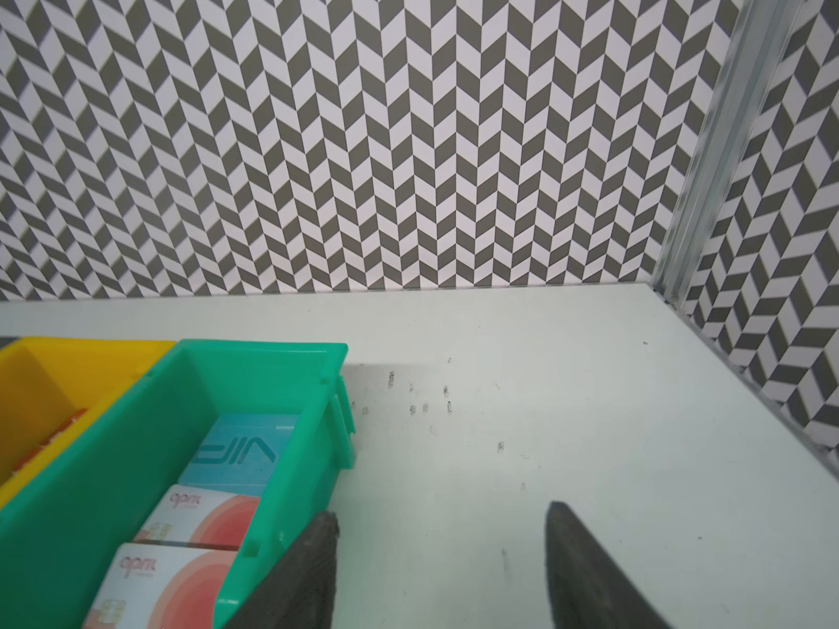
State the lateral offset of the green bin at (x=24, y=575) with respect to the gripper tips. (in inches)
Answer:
It comes to 6in left.
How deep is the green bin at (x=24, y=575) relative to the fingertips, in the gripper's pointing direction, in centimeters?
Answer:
Something like 2cm.
